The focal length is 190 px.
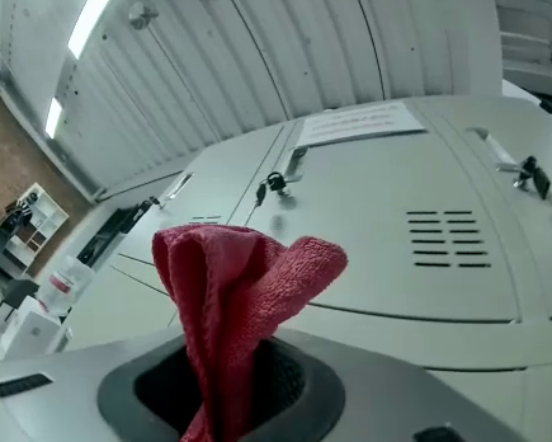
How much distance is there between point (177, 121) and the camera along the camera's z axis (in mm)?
1692

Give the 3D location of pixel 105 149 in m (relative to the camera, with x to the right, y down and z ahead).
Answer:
(-2.702, -1.244, 2.250)

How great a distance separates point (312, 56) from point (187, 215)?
54.95 inches

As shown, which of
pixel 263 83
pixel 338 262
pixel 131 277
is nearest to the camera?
pixel 338 262

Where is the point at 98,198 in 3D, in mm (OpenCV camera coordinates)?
(-3848, -544, 3063)

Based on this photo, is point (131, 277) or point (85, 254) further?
point (85, 254)

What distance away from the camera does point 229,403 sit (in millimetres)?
66

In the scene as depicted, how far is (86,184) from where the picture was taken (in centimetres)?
289.2

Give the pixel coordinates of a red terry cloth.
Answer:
(231, 287)

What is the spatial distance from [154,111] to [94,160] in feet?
7.66

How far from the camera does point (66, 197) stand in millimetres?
2566

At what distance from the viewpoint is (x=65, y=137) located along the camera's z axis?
219.2cm

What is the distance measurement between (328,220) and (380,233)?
0.05 metres

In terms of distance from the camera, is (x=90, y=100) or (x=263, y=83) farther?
(x=90, y=100)

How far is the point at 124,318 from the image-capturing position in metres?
0.18

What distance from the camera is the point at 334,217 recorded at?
0.20 metres

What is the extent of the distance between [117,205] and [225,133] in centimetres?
308.9

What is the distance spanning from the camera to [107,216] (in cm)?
288.3
